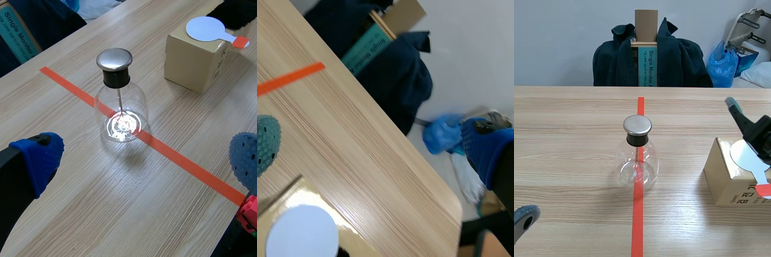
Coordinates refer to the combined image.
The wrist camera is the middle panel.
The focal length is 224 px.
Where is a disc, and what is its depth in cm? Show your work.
Location: (302, 234)
Edges: (270, 230), (337, 230)
Size in pixels = 337 − 270 = 67 px
Physical size ≈ 6.9 cm
Depth = focal length × physical size / size in pixels = 224 × 6.9 / 67 = 23.1 cm
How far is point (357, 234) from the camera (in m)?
0.263
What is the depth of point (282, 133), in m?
0.369
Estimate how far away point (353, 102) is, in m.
0.522
